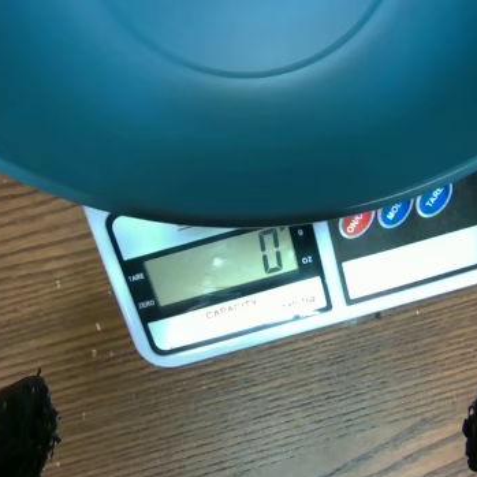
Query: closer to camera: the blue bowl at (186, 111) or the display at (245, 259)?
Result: The blue bowl.
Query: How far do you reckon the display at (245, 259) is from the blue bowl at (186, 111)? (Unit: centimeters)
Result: ~5.5 cm.
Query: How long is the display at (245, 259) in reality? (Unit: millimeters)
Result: ~51 mm.
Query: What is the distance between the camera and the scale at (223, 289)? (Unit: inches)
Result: ~6.3 in.
